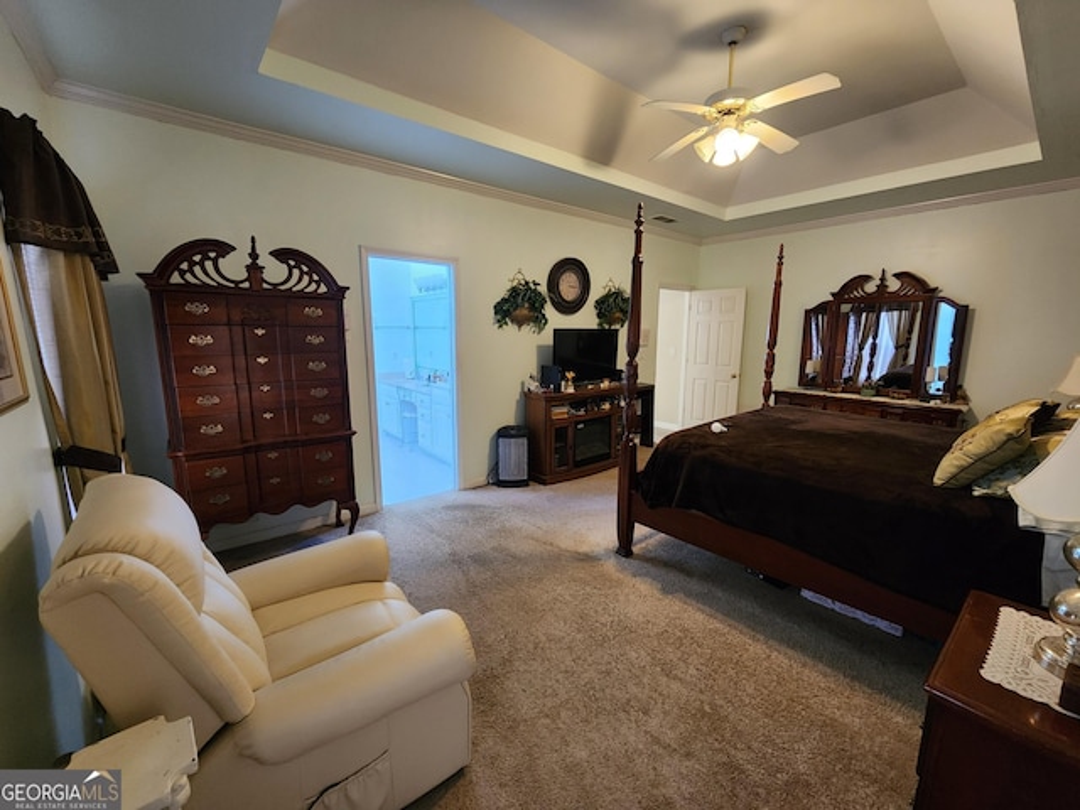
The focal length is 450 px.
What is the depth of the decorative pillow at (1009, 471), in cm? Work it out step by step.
Opposite edges: (974, 496), (1044, 444)
Actual size ≈ 35.4 cm
Size in the image = sqrt((1044 - 974)^2 + (496 - 444)^2) = 87 px
Depth = focal length * actual size / size in the image = 450 * 35.4 / 87 = 183.1 cm
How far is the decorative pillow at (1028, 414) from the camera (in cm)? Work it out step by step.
Opposite edges: (988, 415), (1052, 419)
Actual size ≈ 29.6 cm
Size in the image = sqrt((1052 - 988)^2 + (419 - 415)^2) = 64 px
Depth = focal length * actual size / size in the image = 450 * 29.6 / 64 = 208.1 cm
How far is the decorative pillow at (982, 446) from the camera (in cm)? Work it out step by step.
Opposite edges: (932, 481), (1032, 419)
Actual size ≈ 47.0 cm
Size in the image = sqrt((1032 - 932)^2 + (481 - 419)^2) = 118 px
Depth = focal length * actual size / size in the image = 450 * 47.0 / 118 = 179.2 cm
